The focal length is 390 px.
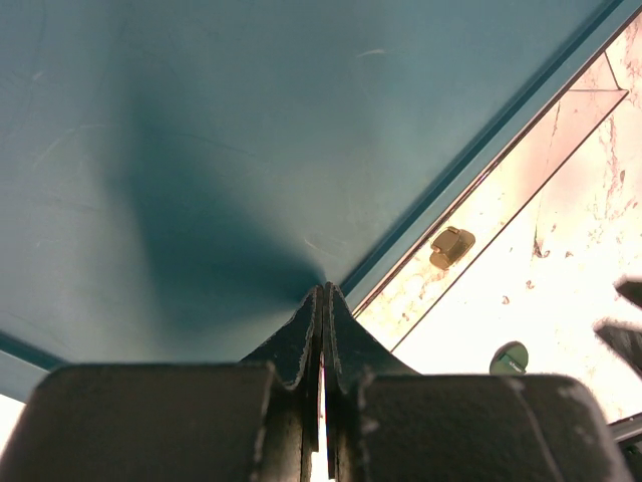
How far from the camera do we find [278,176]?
0.422ft

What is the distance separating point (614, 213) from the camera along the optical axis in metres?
0.433

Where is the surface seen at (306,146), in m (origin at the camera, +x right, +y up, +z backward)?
(-0.007, 0.032, -0.130)

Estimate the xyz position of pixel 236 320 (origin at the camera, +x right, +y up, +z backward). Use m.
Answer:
(-0.032, -0.028, -0.141)

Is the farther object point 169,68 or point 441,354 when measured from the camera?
point 441,354

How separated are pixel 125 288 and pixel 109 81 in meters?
0.060

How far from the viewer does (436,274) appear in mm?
373

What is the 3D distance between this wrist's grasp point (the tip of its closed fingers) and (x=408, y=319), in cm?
25.0

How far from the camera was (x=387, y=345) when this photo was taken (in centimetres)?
38.1

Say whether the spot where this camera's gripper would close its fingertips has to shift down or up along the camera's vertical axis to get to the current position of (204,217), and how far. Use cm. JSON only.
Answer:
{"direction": "up", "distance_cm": 2.7}

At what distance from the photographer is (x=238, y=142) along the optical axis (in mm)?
121

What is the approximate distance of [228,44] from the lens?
4.40 inches

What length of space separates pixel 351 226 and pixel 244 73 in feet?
0.207

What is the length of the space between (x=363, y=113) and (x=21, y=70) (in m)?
0.096

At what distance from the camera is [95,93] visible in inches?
4.08

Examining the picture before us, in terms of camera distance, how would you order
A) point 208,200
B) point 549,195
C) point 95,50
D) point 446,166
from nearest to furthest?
point 95,50 → point 208,200 → point 446,166 → point 549,195

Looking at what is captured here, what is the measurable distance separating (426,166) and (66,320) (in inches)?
5.20

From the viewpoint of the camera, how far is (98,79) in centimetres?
10.3

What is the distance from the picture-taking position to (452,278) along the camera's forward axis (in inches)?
15.03

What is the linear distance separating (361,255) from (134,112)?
9.0 centimetres

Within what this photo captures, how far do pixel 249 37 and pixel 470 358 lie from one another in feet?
1.344

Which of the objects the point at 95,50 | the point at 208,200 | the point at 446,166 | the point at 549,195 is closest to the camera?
the point at 95,50

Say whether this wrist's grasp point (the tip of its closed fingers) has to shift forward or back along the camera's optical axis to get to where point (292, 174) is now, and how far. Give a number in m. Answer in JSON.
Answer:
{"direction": "back", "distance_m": 0.019}

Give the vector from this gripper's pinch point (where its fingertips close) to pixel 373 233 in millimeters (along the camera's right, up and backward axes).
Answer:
(20, 22, -1)

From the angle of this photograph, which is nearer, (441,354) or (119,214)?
(119,214)

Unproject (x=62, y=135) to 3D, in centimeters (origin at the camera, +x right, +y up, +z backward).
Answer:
(-7.0, 2.9, -10.4)
